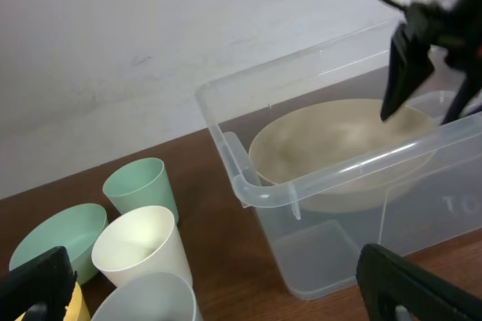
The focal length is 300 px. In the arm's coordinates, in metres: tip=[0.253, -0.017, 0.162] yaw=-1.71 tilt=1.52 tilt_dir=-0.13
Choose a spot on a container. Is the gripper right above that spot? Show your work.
Container: at (448, 199)
Spot straight below the gripper: below the picture
Gap right in the picture ≈ 0.156 m
Gap up in the picture ≈ 0.120 m
Picture right, in the arm's axes = (cos(yaw), sin(yaw)) = (cos(-1.71), sin(-1.71)) = (-0.139, -0.990)
Picture up, in the arm's axes = (-sin(yaw), cos(yaw)) = (0.990, -0.139)
Move = gap right · picture right + gap up · picture up = 0.156 · (-0.139, -0.990) + 0.120 · (0.990, -0.139) = (0.097, -0.171) m
New position = tip + move = (0.253, -0.017) + (0.097, -0.171) = (0.350, -0.188) m
Distance to move = √(0.097² + (-0.171)²) = 0.197 m
Lined up (within 0.02 m)? 0.197 ≥ 0.02, so no
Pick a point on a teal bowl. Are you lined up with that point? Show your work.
Teal bowl: at (71, 230)
Spot straight below the gripper: below the picture
Gap right in the picture ≈ -0.255 m
Gap up in the picture ≈ 0.245 m
Picture right, in the arm's axes = (cos(yaw), sin(yaw)) = (cos(-1.71), sin(-1.71)) = (-0.139, -0.990)
Picture up, in the arm's axes = (-sin(yaw), cos(yaw)) = (0.990, -0.139)
Move = gap right · picture right + gap up · picture up = -0.255 · (-0.139, -0.990) + 0.245 · (0.990, -0.139) = (0.278, 0.218) m
New position = tip + move = (0.253, -0.017) + (0.278, 0.218) = (0.531, 0.201) m
Distance to move = √(0.278² + 0.218²) = 0.353 m
Lined up (within 0.02 m)? 0.353 ≥ 0.02, so no
